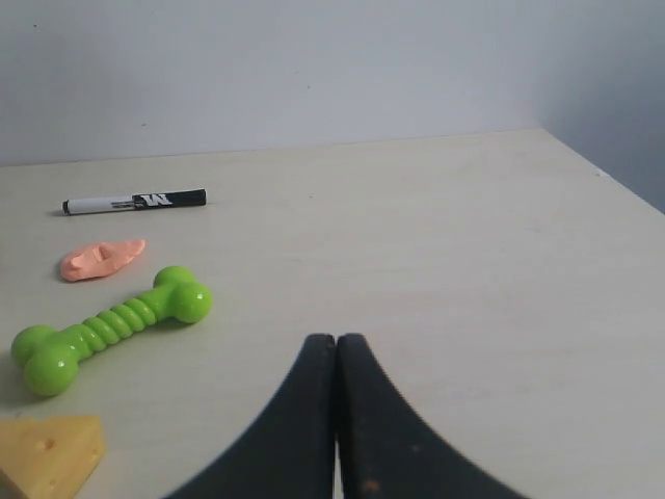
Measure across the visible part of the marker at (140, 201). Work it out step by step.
Physical size ≈ 14.9 cm
Edges: (61, 208), (206, 197)
Size in the image = √((206 − 61)² + (208 − 197)²) = 145 px
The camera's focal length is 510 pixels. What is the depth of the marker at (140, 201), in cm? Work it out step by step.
Distance = focal length × physical size / size in the image = 510 × 14.9 / 145 = 52.4 cm
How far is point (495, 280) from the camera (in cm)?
44.3
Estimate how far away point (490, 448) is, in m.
0.305
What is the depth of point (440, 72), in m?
0.678
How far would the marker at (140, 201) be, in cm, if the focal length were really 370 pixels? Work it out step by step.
Distance = focal length × physical size / size in the image = 370 × 14.9 / 145 = 38.0 cm
